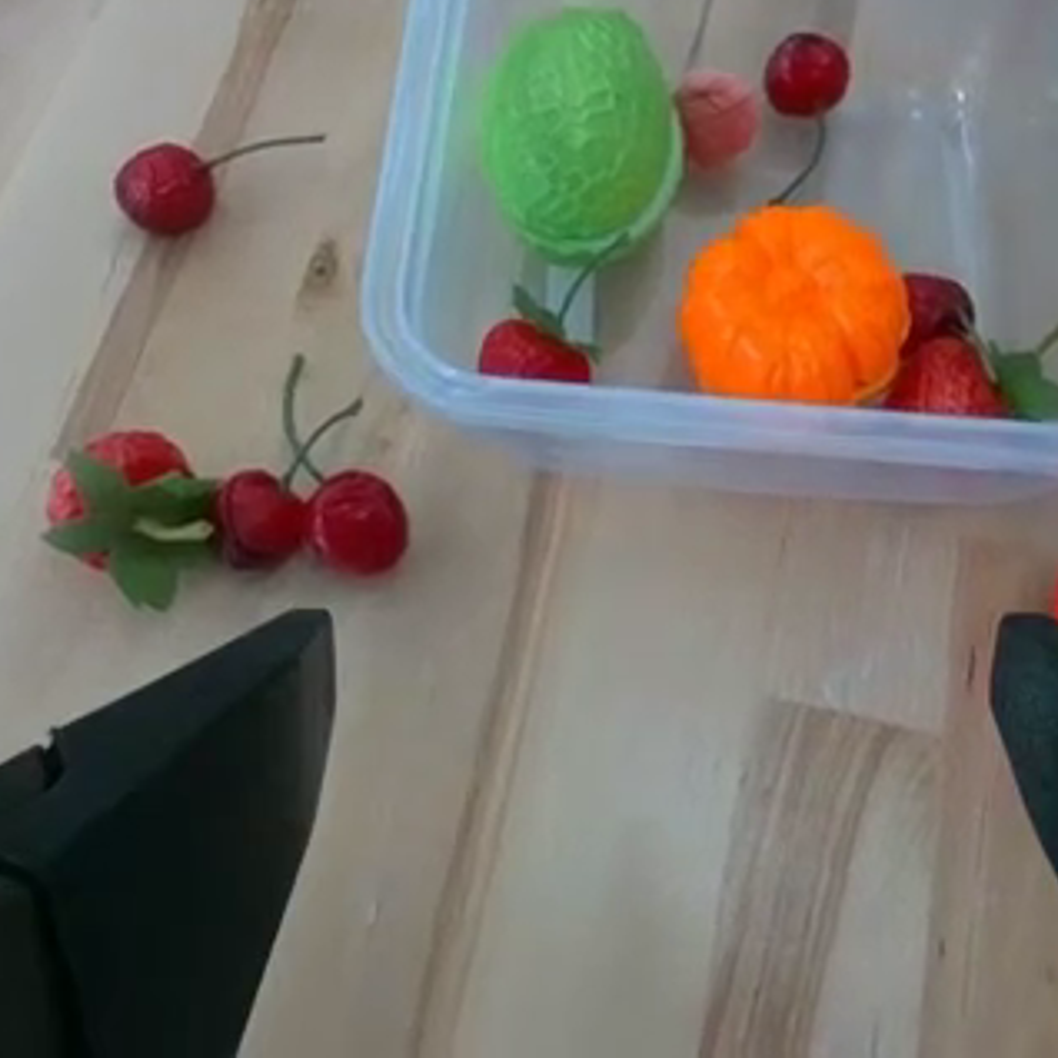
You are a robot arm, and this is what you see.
Input: Splitting the picture with one vertical line so the bumpy green fruit near (580, 134) and the ribbed orange ball land on different sides, which side gets the bumpy green fruit near (580, 134): right or left?
Output: left
Input: If this photo were flipped left-to-right, would the bumpy green fruit near (580, 134) be to the right or left of the ribbed orange ball?
Output: right
Input: If paint floods the photo upward from the bottom, does the ribbed orange ball stay clear of it longer than the dark red cherry near (806, 78)?
Output: no
Input: Drag the dark red cherry near (806, 78) horizontally toward the nearest side edge of the frame. Which of its sides is at the back, right or left?
Output: left
